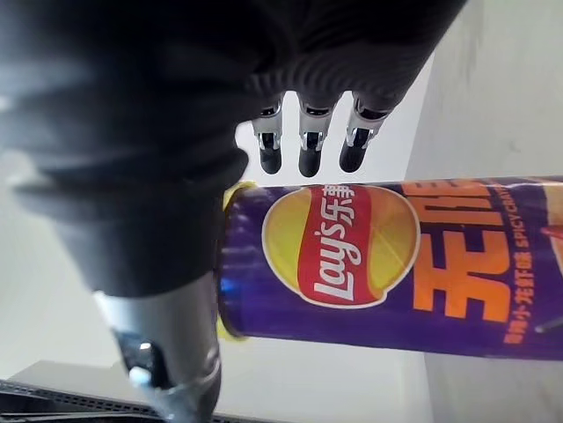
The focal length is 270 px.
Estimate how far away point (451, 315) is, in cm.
7.5
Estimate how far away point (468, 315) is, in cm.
7.4
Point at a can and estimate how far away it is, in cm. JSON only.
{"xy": [433, 266], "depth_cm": 7.7}
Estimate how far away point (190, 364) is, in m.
0.072
